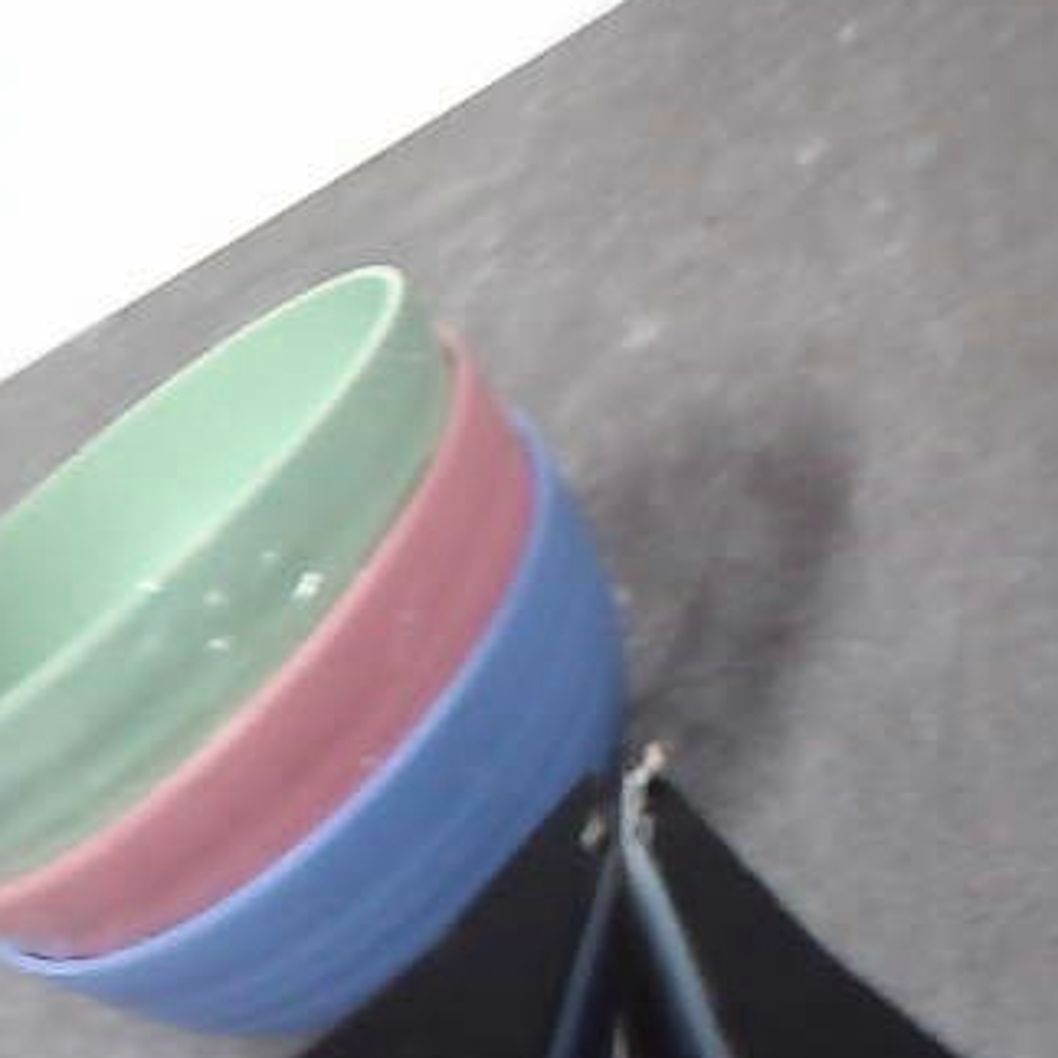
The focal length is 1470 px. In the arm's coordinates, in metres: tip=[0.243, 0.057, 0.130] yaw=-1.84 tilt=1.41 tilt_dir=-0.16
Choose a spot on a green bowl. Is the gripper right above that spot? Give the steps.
Green bowl: at (113, 620)
Going straight down, the gripper lands: below the picture
Gap right in the picture ~ -0.084 m
Gap up in the picture ~ 0.080 m
Picture right, in the arm's axes = (cos(yaw), sin(yaw)) = (cos(-1.84), sin(-1.84)) = (-0.266, -0.964)
Picture up, in the arm's axes = (-sin(yaw), cos(yaw)) = (0.964, -0.266)
Move = gap right * picture right + gap up * picture up = -0.084 * (-0.266, -0.964) + 0.080 * (0.964, -0.266) = (0.099, 0.060) m
New position = tip + move = (0.243, 0.057) + (0.099, 0.060) = (0.342, 0.117) m
Length of the move = sqrt(0.099**2 + 0.060**2) = 0.116 m
Lined up (within 0.02 m)? 0.116 >= 0.02, so no
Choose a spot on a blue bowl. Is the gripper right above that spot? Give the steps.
Blue bowl: at (368, 892)
Going straight down, the gripper lands: below the picture
Gap right in the picture ~ -0.083 m
Gap up in the picture ~ 0.077 m
Picture right, in the arm's axes = (cos(yaw), sin(yaw)) = (cos(-1.84), sin(-1.84)) = (-0.266, -0.964)
Picture up, in the arm's axes = (-sin(yaw), cos(yaw)) = (0.964, -0.266)
Move = gap right * picture right + gap up * picture up = -0.083 * (-0.266, -0.964) + 0.077 * (0.964, -0.266) = (0.096, 0.060) m
New position = tip + move = (0.243, 0.057) + (0.096, 0.060) = (0.339, 0.117) m
Length of the move = sqrt(0.096**2 + 0.060**2) = 0.113 m
Lined up (within 0.02 m)? 0.113 >= 0.02, so no
